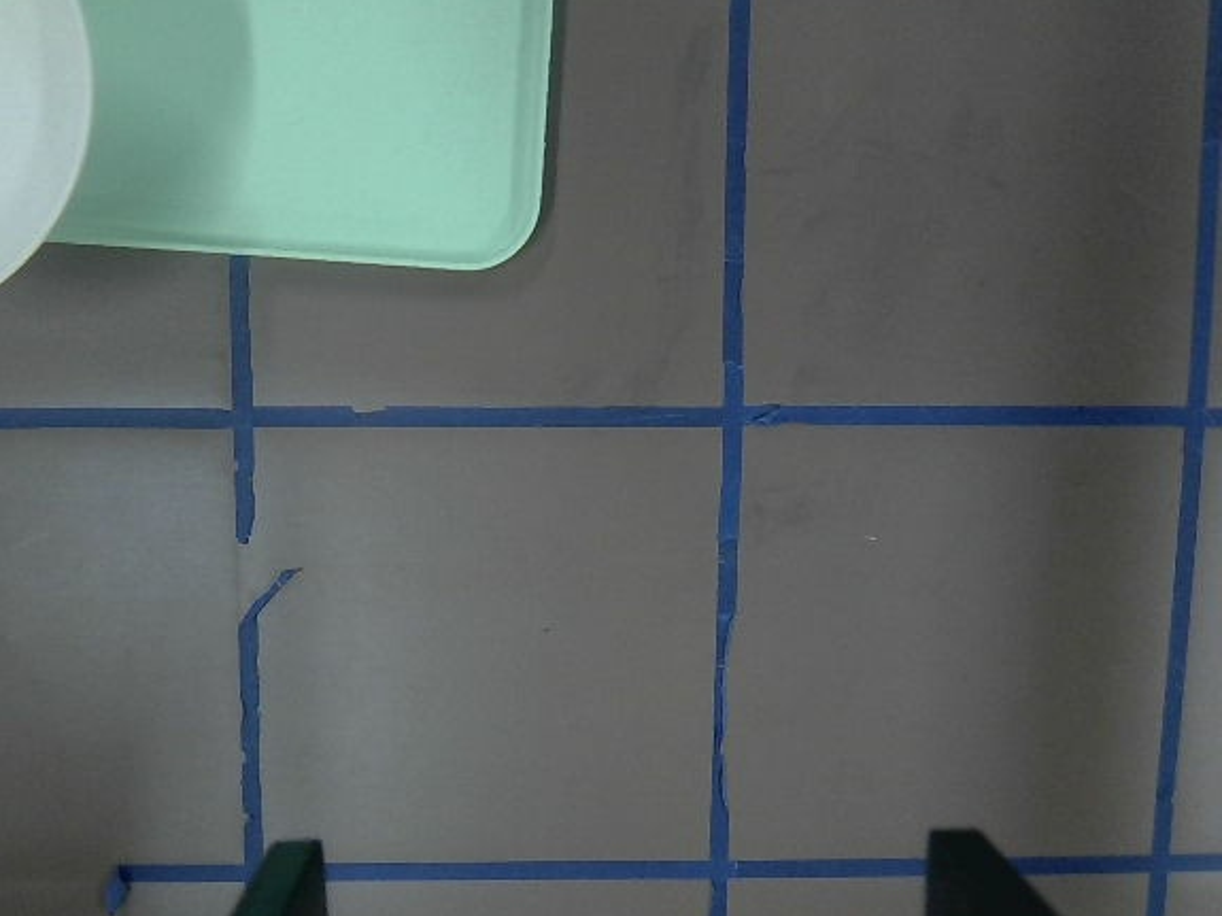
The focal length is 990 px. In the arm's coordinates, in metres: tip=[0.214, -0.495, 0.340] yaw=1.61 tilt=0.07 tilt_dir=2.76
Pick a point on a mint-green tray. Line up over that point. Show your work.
Mint-green tray: at (351, 126)
Where the gripper would land: (559, 589)
Error right in the image ≈ -0.093 m
Error up in the image ≈ 0.223 m
Image right, in the arm's axes = (cos(yaw), sin(yaw)) = (cos(1.61), sin(1.61)) = (-0.039, 0.999)
Image up, in the arm's axes = (-sin(yaw), cos(yaw)) = (-0.999, -0.039)
Move = error right × image right + error up × image up = -0.093 × (-0.039, 0.999) + 0.223 × (-0.999, -0.039) = (-0.219, -0.102) m
New position = tip + move = (0.214, -0.495) + (-0.219, -0.102) = (-0.005, -0.597) m
Length of the move = √((-0.219)² + (-0.102)²) = 0.242 m
Lined up before the move (within 0.02 m)? 0.242 ≥ 0.02, so no
